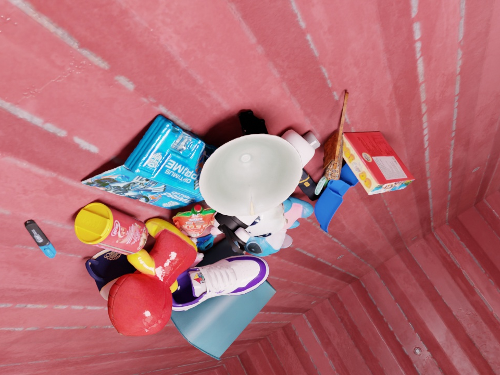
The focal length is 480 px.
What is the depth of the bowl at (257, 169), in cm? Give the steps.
Edge pixels: (200, 174), (301, 174)
Physical size across the view ≈ 16.8 cm
Size in the image = 301 - 200 = 101 px
Distance = focal length * physical size / size in the image = 480 * 16.8 / 101 = 79.8 cm
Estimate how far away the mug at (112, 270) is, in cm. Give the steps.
Edge pixels: (85, 264), (107, 297)
Physical size across the view ≈ 7.7 cm
Size in the image = sqrt((107 - 85)^2 + (297 - 264)^2) = 40 px
Distance = focal length * physical size / size in the image = 480 * 7.7 / 40 = 92.4 cm
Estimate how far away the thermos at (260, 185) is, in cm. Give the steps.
Edge pixels: (260, 133), (260, 256)
Physical size across the view ≈ 22.7 cm
Size in the image = 256 - 133 = 123 px
Distance = focal length * physical size / size in the image = 480 * 22.7 / 123 = 88.6 cm
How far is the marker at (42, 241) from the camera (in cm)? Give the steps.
Edge pixels: (27, 220), (54, 257)
Physical size across the view ≈ 7.3 cm
Size in the image = sqrt((54 - 27)^2 + (257 - 220)^2) = 46 px
Distance = focal length * physical size / size in the image = 480 * 7.3 / 46 = 76.2 cm
